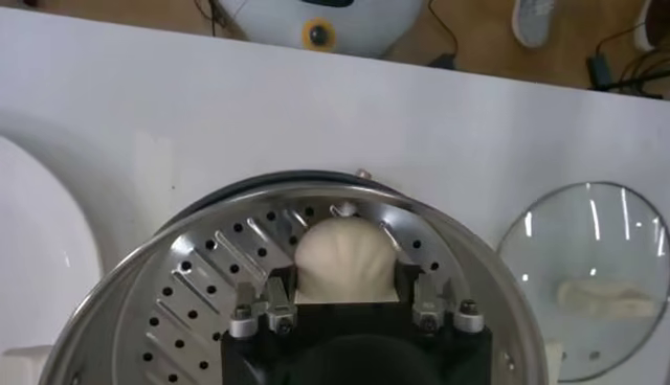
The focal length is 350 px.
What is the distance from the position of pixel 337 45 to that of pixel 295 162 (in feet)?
1.874

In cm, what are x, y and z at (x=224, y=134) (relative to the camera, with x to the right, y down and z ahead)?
(-12.3, -7.0, 37.7)

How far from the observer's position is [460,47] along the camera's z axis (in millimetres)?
1144

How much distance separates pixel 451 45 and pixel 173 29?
34.45 inches

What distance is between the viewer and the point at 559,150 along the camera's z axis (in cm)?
44.4

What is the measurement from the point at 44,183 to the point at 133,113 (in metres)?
0.108

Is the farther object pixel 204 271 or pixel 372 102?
pixel 372 102

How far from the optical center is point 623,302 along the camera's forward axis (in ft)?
1.319

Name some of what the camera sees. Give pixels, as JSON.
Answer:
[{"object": "baozi", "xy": [344, 264]}]

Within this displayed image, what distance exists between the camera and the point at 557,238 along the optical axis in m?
0.460

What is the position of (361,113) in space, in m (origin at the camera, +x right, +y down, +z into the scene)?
(0.028, -0.098, 0.397)

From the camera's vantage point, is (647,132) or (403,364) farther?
(647,132)

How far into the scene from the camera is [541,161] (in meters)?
0.443

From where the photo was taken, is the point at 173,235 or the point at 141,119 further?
the point at 141,119

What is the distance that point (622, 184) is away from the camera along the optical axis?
467 millimetres

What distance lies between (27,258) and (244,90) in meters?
0.288

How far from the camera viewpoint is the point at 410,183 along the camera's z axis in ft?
1.377

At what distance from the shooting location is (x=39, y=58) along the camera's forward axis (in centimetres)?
33.7
